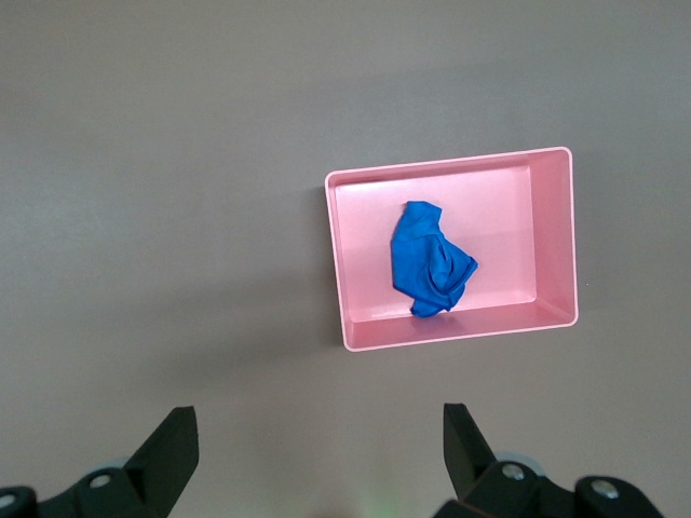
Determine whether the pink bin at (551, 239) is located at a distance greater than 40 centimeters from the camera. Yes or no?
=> yes
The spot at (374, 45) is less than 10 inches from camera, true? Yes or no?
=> no
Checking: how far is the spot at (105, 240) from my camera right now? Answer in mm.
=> 635 millimeters
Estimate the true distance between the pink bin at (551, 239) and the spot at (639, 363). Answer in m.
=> 0.281 meters
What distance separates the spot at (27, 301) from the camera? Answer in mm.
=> 647 millimeters
